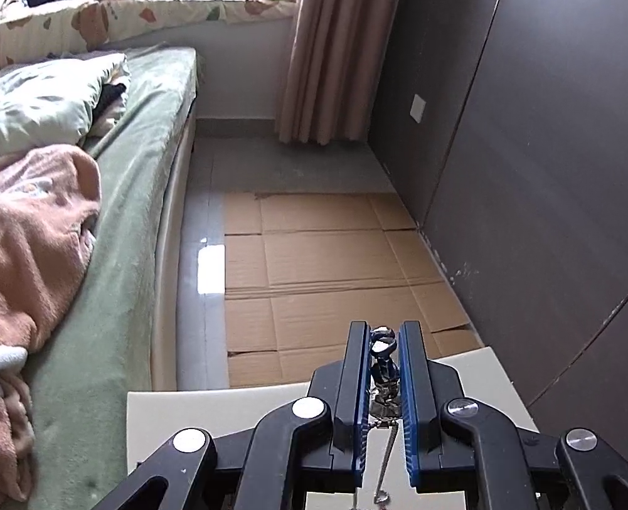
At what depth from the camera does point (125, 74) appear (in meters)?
0.908

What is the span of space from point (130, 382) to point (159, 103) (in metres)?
0.762

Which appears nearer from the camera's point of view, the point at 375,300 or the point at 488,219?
the point at 488,219

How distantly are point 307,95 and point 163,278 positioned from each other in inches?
41.86

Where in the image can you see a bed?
(85, 249)

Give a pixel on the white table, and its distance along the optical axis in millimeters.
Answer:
(204, 415), 363 millimeters

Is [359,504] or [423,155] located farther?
[423,155]

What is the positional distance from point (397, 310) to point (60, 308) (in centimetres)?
87.2

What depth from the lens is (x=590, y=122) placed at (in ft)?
1.926

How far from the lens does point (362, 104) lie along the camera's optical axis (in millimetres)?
1610

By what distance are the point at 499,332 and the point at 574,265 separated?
0.324 metres

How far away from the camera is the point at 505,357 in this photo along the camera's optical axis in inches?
35.43

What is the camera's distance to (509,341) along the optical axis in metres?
0.890

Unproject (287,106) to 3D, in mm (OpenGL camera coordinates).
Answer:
(-126, 605, -1514)

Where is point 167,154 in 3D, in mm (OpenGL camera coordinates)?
(-349, 227, -839)

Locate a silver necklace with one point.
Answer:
[383, 374]

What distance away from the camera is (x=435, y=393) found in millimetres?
84

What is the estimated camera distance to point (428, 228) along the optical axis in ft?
4.234

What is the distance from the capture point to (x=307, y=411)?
0.265 ft

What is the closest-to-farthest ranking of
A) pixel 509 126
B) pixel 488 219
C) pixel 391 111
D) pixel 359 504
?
1. pixel 359 504
2. pixel 509 126
3. pixel 488 219
4. pixel 391 111
